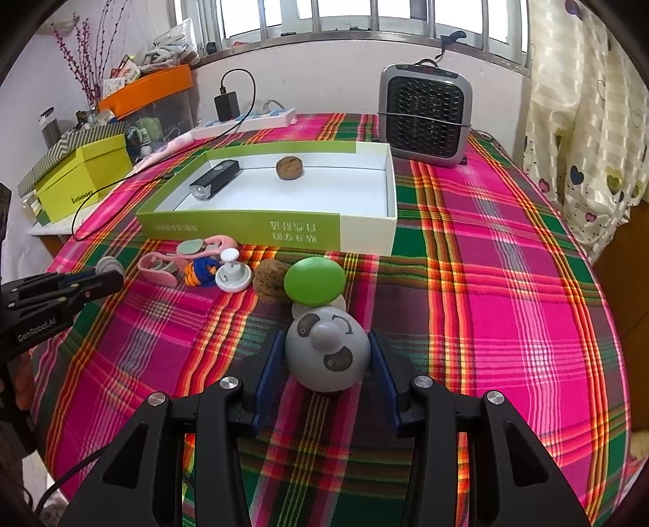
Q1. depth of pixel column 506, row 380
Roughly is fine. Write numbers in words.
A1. Eleven centimetres.

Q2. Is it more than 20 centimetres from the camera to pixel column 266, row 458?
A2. No.

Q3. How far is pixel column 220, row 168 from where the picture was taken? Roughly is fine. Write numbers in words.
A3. Twenty-six centimetres.

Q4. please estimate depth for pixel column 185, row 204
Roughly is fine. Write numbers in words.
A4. Twenty-six centimetres.

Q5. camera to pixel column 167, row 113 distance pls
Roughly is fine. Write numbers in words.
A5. Forty-six centimetres.

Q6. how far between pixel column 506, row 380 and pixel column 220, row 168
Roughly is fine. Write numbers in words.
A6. Thirty-four centimetres.

